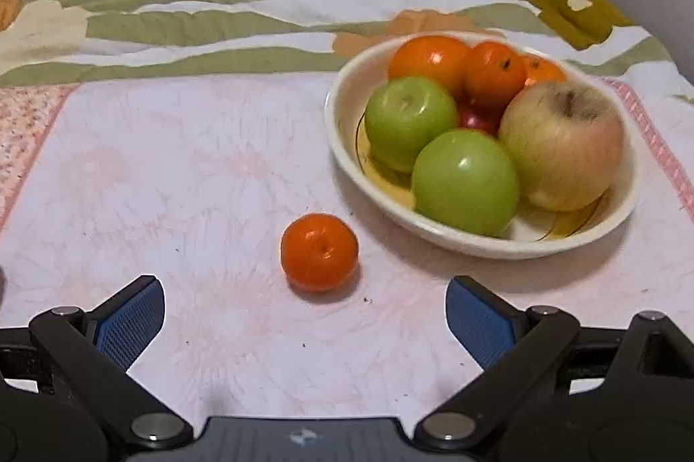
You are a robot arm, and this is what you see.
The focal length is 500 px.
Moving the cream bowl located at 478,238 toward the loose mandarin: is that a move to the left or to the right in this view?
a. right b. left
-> b.
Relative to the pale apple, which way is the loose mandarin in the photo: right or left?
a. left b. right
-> a.
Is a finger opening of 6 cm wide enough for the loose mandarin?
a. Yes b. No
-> a.
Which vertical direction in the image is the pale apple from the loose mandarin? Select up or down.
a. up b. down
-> a.
